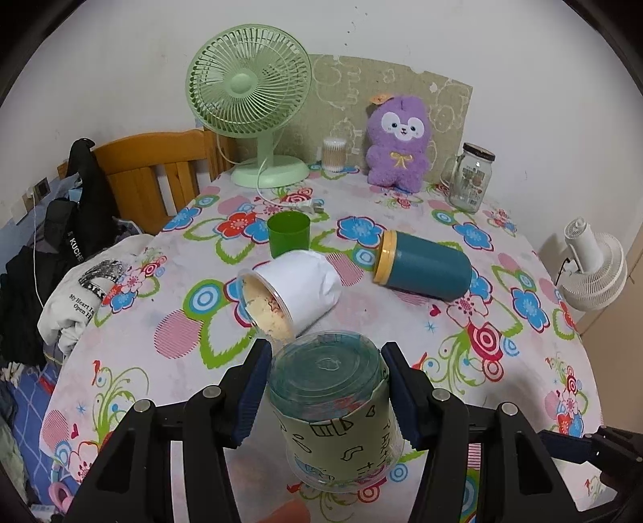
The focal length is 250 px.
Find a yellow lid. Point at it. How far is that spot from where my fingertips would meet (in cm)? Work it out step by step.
Where the fingertips would meet: pixel (323, 345), depth ≈ 13.1 cm
Yellow lid: pixel (385, 258), depth ≈ 24.6 cm
Forward = object depth − fingertip depth = 24.6 − 13.1 = 11.5 cm
Right of the fingertips ≈ 6.3 cm
Down from the fingertips ≈ -5.8 cm
Total distance = √(forward² + right² + down²) = √(11.5² + 6.3² + (-5.8)²) = 14.3 cm
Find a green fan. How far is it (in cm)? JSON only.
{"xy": [257, 105], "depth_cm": 31.1}
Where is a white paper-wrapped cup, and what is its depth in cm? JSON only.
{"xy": [293, 288], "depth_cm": 18.7}
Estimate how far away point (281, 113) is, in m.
0.34
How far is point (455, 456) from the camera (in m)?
0.04
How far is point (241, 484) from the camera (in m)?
0.13
